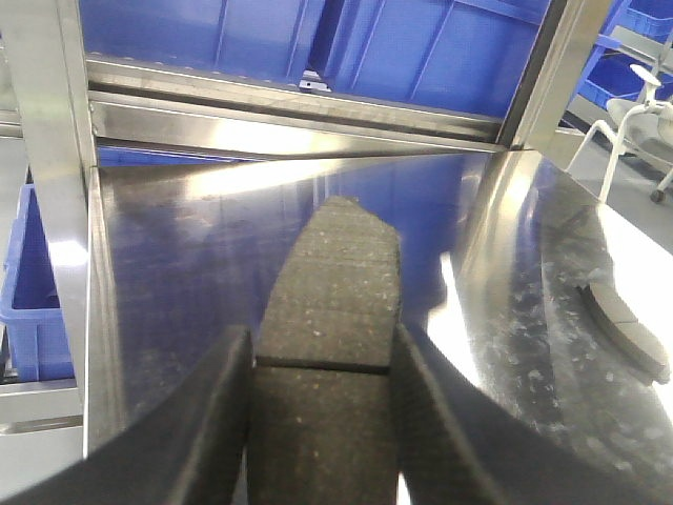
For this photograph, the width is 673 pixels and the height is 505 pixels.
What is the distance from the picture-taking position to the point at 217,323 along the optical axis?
0.41 metres

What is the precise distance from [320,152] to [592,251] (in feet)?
1.10

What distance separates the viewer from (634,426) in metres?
0.39

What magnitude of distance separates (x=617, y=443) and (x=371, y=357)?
0.35m

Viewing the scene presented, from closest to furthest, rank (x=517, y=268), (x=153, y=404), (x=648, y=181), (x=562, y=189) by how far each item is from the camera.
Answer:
(x=153, y=404) → (x=517, y=268) → (x=562, y=189) → (x=648, y=181)

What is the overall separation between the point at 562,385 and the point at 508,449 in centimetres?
39.0

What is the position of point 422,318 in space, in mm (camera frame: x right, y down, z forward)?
(84, 77, 448)

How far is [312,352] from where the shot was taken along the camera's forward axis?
4.85 inches

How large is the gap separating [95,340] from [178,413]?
1.115ft

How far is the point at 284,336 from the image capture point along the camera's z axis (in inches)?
4.96

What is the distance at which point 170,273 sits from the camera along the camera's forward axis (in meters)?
0.45

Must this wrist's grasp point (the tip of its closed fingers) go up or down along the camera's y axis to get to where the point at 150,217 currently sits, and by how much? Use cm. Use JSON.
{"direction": "up", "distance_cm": 4.1}

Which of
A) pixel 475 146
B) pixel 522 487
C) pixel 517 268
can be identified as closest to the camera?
pixel 522 487

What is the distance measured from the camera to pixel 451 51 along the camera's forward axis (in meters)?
0.74

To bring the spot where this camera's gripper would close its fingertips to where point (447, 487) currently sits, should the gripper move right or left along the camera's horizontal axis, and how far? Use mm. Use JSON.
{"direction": "right", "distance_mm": 18}

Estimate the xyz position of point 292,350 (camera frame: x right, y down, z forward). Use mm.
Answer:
(-8, 29, 124)

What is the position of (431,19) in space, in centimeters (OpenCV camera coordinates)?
(14.4, -28.1, 70.2)

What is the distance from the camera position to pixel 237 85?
61.8 centimetres

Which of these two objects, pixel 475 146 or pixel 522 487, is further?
pixel 475 146

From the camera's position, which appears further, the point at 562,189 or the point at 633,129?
the point at 633,129

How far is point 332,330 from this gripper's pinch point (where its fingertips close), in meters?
0.008

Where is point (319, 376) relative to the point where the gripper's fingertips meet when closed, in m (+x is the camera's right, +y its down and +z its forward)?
(-0.002, 0.005, 0.002)

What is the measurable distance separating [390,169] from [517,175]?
0.18m

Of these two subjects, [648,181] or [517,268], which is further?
[648,181]

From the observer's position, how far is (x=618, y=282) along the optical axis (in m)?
0.54

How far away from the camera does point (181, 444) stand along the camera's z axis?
71mm

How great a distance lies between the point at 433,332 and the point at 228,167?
1.016ft
